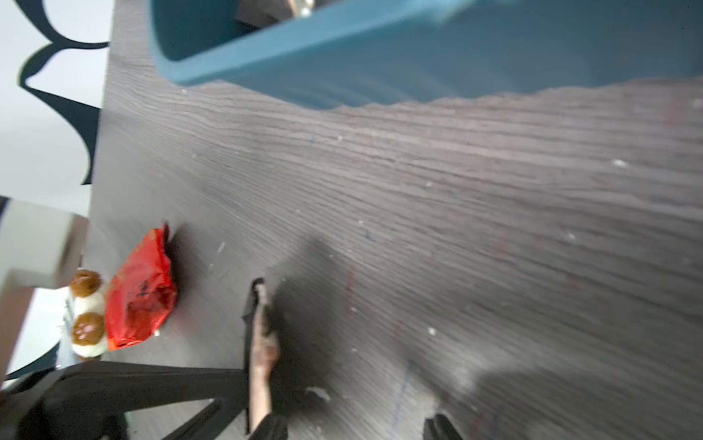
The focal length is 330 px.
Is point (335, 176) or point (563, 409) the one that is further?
point (335, 176)

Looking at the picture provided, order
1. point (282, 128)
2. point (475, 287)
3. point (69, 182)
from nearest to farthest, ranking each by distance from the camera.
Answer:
point (475, 287) < point (282, 128) < point (69, 182)

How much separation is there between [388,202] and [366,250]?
2.0cm

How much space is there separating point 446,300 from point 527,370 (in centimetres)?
2.9

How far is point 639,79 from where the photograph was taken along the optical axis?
3.07 inches

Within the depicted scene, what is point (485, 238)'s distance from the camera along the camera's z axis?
10.0 cm

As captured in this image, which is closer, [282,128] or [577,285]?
[577,285]

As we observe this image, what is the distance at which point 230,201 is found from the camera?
0.680 feet

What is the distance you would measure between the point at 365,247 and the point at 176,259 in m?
0.19

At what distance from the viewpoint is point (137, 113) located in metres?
0.36

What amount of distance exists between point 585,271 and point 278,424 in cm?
8.8

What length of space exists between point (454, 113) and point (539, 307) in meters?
0.06

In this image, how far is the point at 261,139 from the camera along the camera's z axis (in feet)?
0.62

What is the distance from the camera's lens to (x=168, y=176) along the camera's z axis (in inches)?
11.13

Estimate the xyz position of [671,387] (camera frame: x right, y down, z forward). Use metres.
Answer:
(0.071, 0.035, 0.069)

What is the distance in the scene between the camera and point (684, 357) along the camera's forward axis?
6.8 centimetres

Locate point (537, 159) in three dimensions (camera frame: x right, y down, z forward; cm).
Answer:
(5.2, -1.6, 9.2)

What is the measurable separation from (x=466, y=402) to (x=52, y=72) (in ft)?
2.09

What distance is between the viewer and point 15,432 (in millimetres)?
108

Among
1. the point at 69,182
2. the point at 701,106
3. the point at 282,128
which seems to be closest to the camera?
the point at 701,106

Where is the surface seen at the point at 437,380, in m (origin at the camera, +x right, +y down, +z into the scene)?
(0.029, 0.050, 0.106)

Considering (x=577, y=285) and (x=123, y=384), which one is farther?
(x=123, y=384)

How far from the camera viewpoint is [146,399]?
0.14 m
